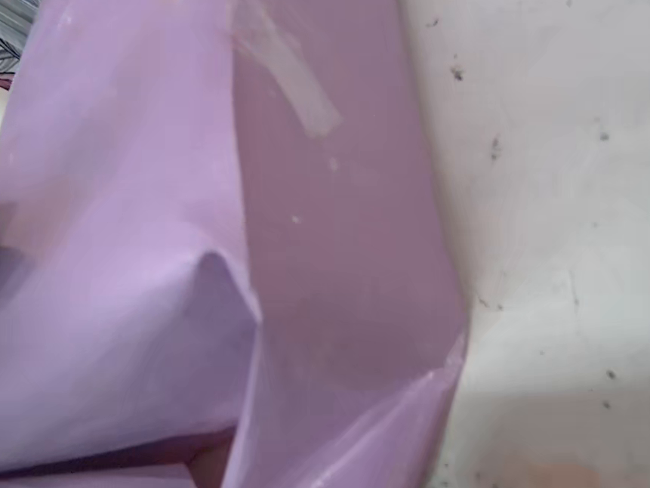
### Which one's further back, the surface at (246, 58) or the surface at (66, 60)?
Looks like the surface at (66, 60).

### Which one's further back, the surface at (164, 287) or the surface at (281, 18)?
Looks like the surface at (281, 18).

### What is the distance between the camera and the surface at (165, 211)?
The camera is 0.091 m from the surface at (165, 211).

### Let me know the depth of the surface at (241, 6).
0.100 m.

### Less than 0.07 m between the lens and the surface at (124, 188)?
Nope.

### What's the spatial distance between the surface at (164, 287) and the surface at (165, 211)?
I'd say 0.013 m.

